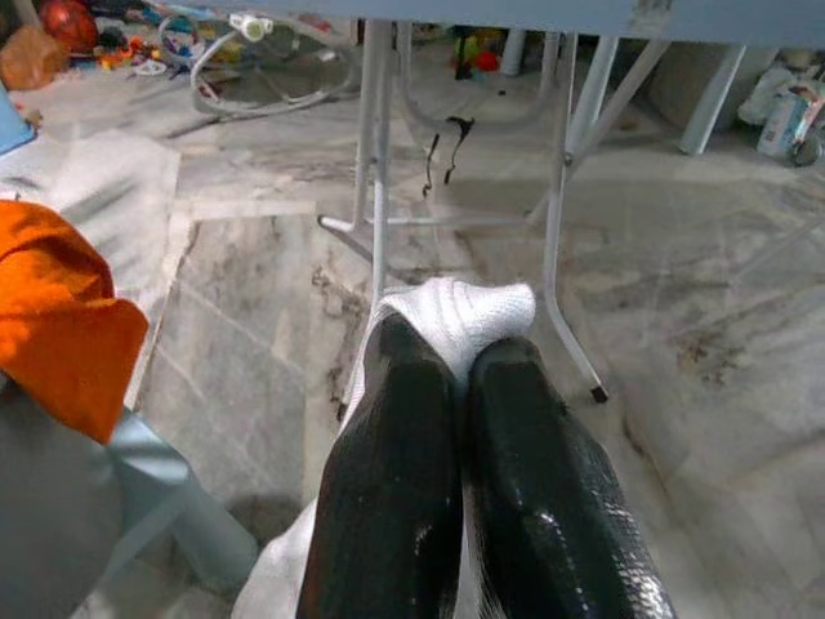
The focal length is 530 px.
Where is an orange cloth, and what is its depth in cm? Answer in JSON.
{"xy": [70, 338], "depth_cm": 32.8}
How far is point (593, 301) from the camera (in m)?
1.220
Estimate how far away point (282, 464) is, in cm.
88.4
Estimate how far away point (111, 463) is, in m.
0.541
